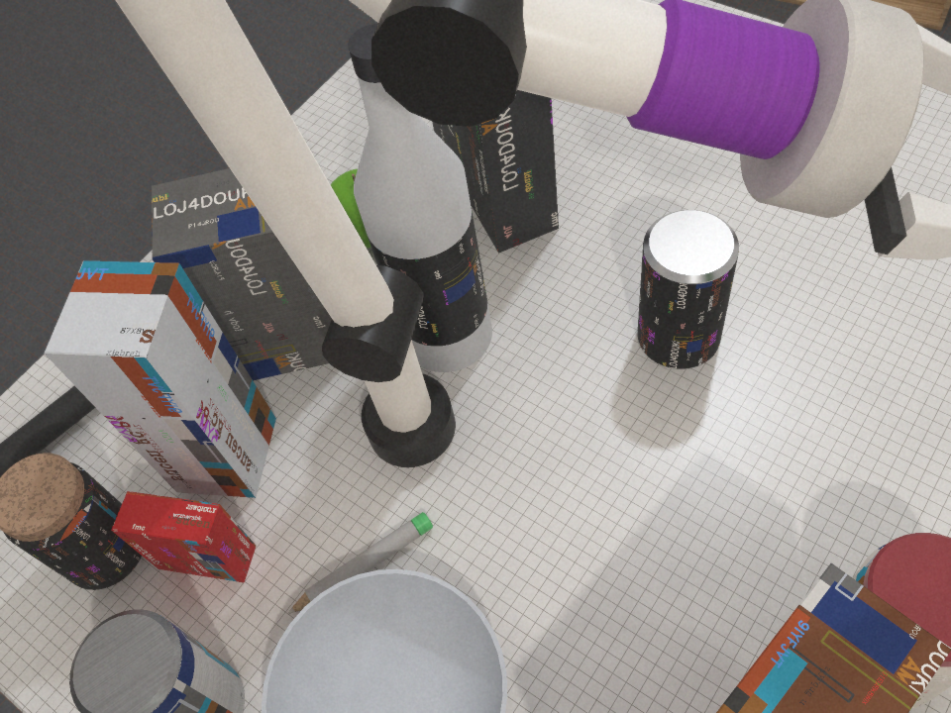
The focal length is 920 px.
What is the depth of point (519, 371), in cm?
74.6
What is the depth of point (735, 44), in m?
0.326
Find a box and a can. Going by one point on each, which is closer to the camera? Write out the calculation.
Box: pixel (163, 375), depth ≈ 56.1 cm
Can: pixel (686, 287), depth ≈ 63.5 cm
Comparison: 56.1 < 63.5
Closer to the camera: box
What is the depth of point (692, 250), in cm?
64.0
